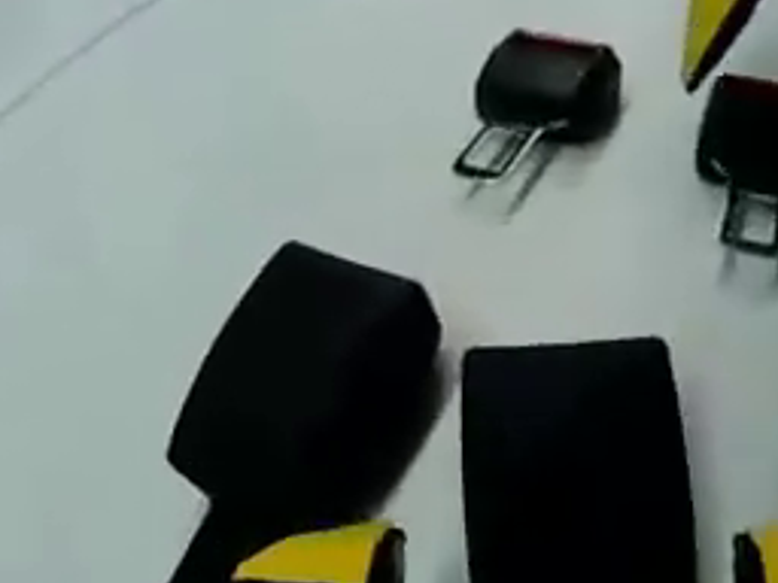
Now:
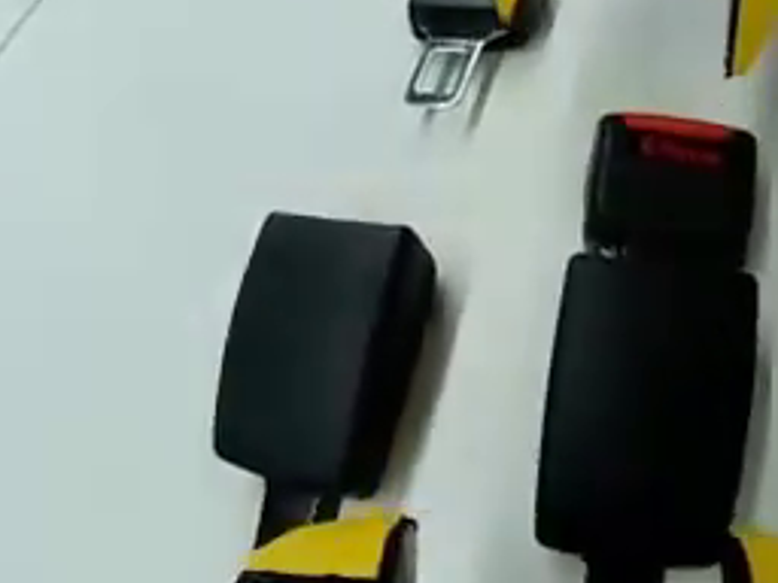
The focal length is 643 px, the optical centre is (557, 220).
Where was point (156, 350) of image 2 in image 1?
[151, 354]
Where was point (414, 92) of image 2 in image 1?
[464, 164]
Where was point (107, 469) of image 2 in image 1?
[71, 451]
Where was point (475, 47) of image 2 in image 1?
[533, 133]
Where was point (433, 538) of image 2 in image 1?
out of view
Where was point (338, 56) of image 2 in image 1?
[400, 119]
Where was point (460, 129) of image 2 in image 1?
[502, 205]
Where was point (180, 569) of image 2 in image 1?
[109, 566]
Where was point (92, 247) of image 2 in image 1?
[121, 245]
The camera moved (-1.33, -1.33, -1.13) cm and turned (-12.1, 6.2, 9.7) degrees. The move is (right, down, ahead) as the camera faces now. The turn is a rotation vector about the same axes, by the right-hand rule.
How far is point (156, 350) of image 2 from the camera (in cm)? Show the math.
Match in image 1: (151, 354)
Lens distortion: too large to triangulate
Depth by eye: about 18.9 cm
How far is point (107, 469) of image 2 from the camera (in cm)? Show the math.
Match in image 1: (71, 451)
Lens distortion: too large to triangulate
Depth by eye: about 16.7 cm
